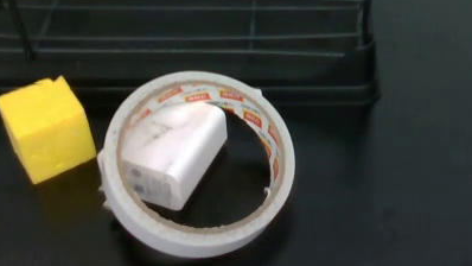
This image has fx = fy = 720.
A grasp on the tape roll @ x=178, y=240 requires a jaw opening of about 10 cm.
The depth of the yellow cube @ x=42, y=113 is 39 cm.
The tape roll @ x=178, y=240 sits 35 cm from the camera.
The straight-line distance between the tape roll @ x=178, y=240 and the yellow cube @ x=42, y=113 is 11 cm.
